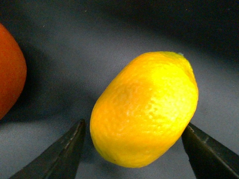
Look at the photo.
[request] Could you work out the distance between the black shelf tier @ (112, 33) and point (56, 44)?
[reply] About 50 millimeters
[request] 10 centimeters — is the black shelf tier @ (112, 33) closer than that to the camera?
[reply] No
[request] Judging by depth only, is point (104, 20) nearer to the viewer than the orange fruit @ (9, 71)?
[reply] No
